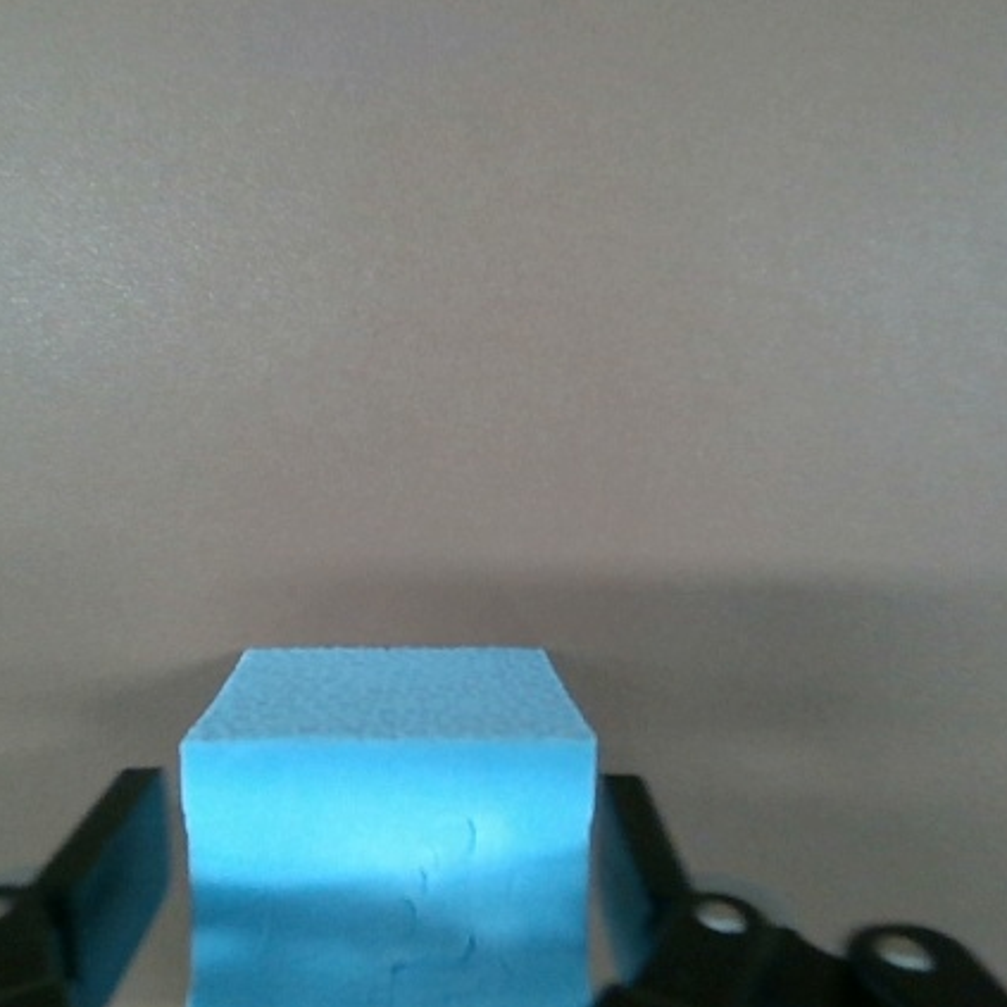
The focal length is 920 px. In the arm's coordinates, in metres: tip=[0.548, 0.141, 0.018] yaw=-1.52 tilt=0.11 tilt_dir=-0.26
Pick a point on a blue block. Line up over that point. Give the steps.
Blue block: at (389, 841)
Going straight down, the gripper lands at: (388, 810)
Gap right in the picture: about 0.001 m
Gap up in the picture: about 0.010 m (as if seen from straight overhead; perspective puts the point's pixel below the landing spot)
Picture right, in the arm's axes = (cos(yaw), sin(yaw)) = (cos(-1.52), sin(-1.52)) = (0.051, -0.999)
Picture up, in the arm's axes = (-sin(yaw), cos(yaw)) = (0.999, 0.051)
Move = gap right * picture right + gap up * picture up = 0.001 * (0.051, -0.999) + 0.010 * (0.999, 0.051) = (0.010, 0.000) m
New position = tip + move = (0.548, 0.141) + (0.010, 0.000) = (0.558, 0.141) m
Length of the move = sqrt(0.010^2 + 0.000^2) = 0.010 m
Lined up before moving (within 0.02 m)? 0.010 < 0.02, so yes
